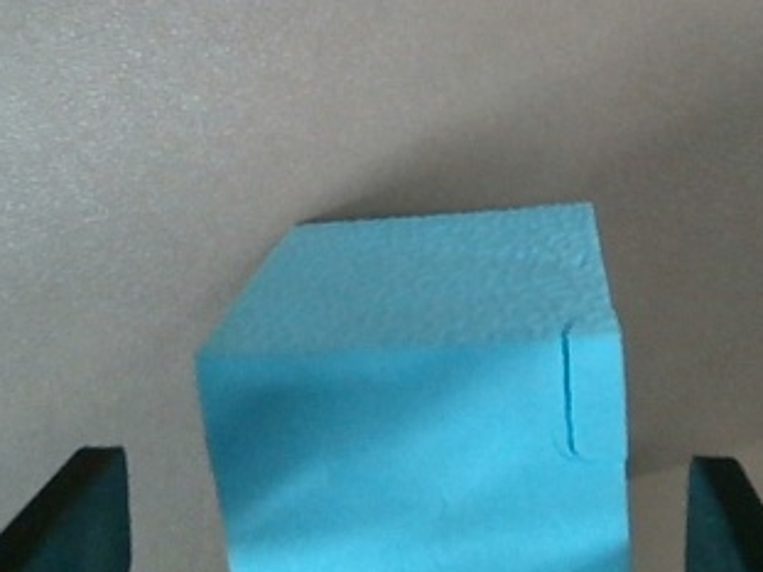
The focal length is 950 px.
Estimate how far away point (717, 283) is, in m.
0.185
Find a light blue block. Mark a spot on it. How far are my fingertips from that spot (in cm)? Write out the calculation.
Where the fingertips would meet: at (409, 505), depth ~ 16.4 cm
Light blue block: at (415, 374), depth ~ 12.9 cm
Ahead = object depth - fingertip depth = 12.9 - 16.4 = -3.5 cm
Right of the fingertips ~ 0.3 cm
Down from the fingertips ~ -3.1 cm
Total distance = sqrt(ahead**2 + right**2 + down**2) = sqrt((-3.5)**2 + 0.3**2 + (-3.1)**2) = 4.7 cm
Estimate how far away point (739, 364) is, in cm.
18.9
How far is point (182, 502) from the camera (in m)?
0.205
